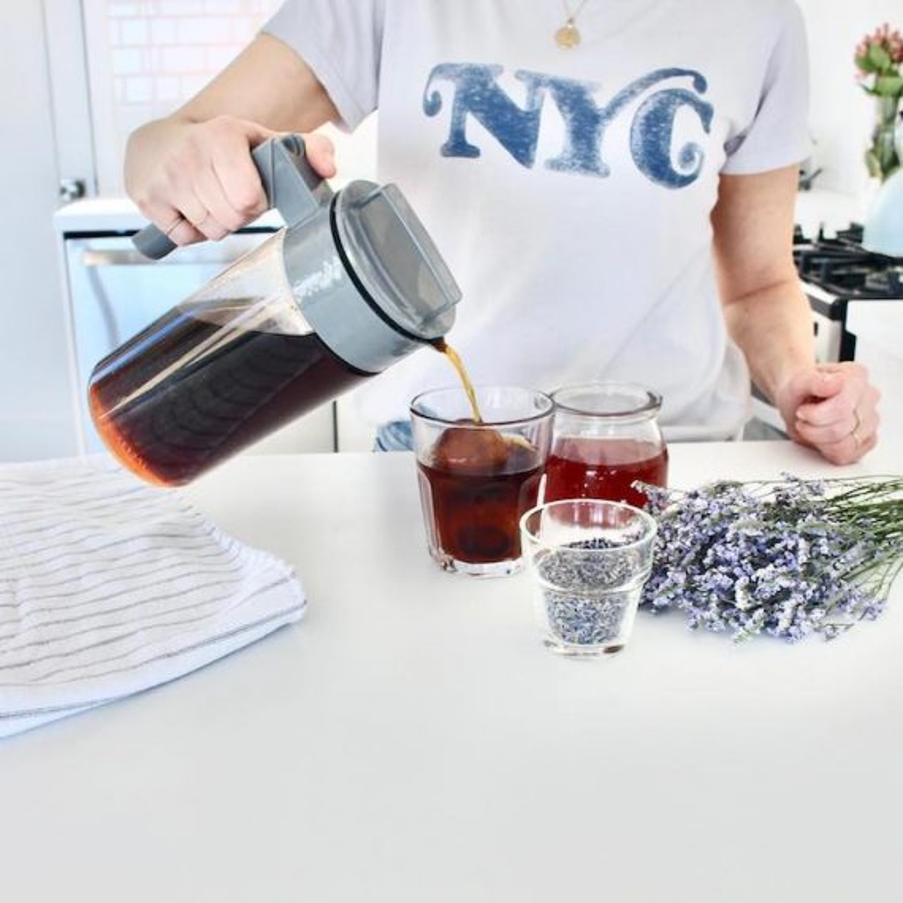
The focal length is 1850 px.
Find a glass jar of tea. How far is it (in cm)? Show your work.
Location: (605, 442)
Endpoints: (571, 498), (642, 385)
Apparent size = √((642 - 571)² + (498 - 385)²) = 133 px
Physical size ≈ 8.3 cm
Depth = focal length · physical size / apparent size = 1850 · 8.3 / 133 = 115.5 cm
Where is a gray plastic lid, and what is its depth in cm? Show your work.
Location: (395, 260)
Endpoints: (349, 184), (441, 336)
Apparent size = √((441 - 349)² + (336 - 184)²) = 178 px
Physical size ≈ 9.4 cm
Depth = focal length · physical size / apparent size = 1850 · 9.4 / 178 = 97.7 cm
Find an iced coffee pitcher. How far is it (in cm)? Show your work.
Location: (276, 325)
Endpoints: (111, 449), (415, 217)
Apparent size = √((415 - 111)² + (449 - 217)²) = 382 px
Physical size ≈ 21.3 cm
Depth = focal length · physical size / apparent size = 1850 · 21.3 / 382 = 103.2 cm
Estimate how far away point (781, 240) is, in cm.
153.3
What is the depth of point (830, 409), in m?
1.296
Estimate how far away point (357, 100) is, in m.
1.410
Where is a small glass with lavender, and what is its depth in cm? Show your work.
Location: (586, 572)
Endpoints: (585, 656), (588, 499)
Apparent size = √((588 - 585)² + (656 - 499)²) = 157 px
Physical size ≈ 8.8 cm
Depth = focal length · physical size / apparent size = 1850 · 8.8 / 157 = 103.7 cm
